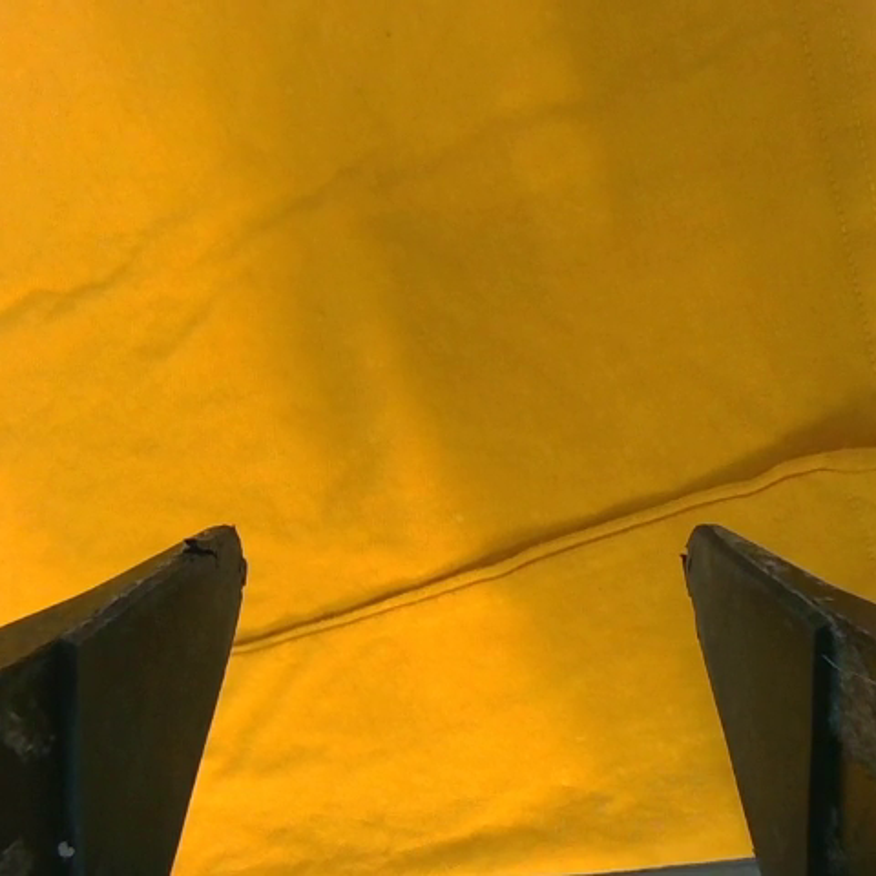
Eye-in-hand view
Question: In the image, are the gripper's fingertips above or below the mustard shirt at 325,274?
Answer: below

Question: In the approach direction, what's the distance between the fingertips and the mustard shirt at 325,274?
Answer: 88 mm

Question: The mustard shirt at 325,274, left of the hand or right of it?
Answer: left

